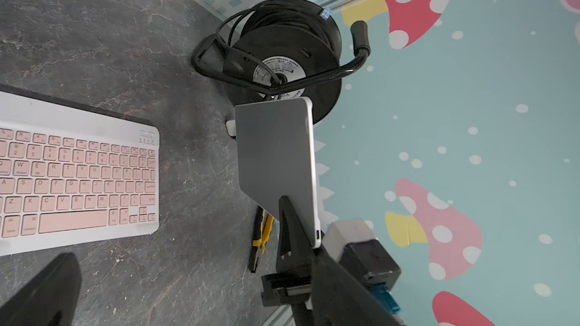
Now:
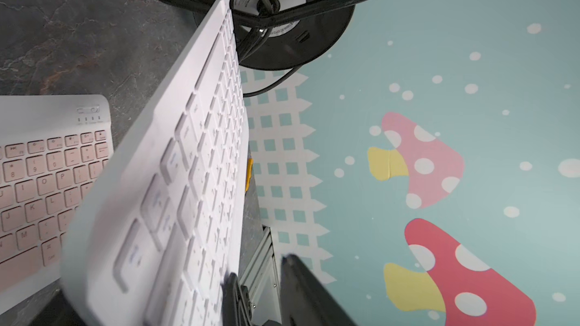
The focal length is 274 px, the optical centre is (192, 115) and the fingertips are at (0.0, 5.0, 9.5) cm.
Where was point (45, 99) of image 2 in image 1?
[124, 122]
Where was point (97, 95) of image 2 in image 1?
[153, 127]
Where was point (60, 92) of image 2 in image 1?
[132, 120]
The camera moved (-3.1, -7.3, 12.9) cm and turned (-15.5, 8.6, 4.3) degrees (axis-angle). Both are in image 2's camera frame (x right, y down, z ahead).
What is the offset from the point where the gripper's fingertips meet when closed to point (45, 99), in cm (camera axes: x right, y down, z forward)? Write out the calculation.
Same point in image 1: (124, 122)
Lens distortion: small
With the camera's turn undone = (124, 122) rotated by (15.5, -8.6, -4.3) degrees = (73, 52)
Disparity in y = 52 - 99 = -47 px
Pixels from centre = 52 - 115 = -63 px
Depth = (focal length * move down - pixels from centre * move ahead) / disparity = (274 * (-7.3) - (-63) * 12.9) / (-47) = (-2000.2 - (-812.7)) / (-47) = -1187.5 / (-47) = 25.3 cm
Right of the camera ~ -13.6 cm
Down from the camera ~ -1.3 cm
From the fingertips = (right, down, depth) - fingertips = (-13.6, -1.3, 25.3) - (0.0, 5.0, 9.5) = (-13.6, -6.3, 15.8) cm
Would closing now pinch that exact spot? no
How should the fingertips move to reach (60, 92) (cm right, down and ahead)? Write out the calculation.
Same point in image 1: (132, 120)
Lens distortion: small, but non-square pixels can throw off triangulation
Estimated depth ~ 27.4 cm
Right of the camera ~ -13.2 cm
Down from the camera ~ -2.1 cm
From the fingertips = (right, down, depth) - fingertips = (-13.2, -2.1, 27.4) - (0.0, 5.0, 9.5) = (-13.2, -7.1, 17.9) cm
Would closing now pinch that exact spot? no
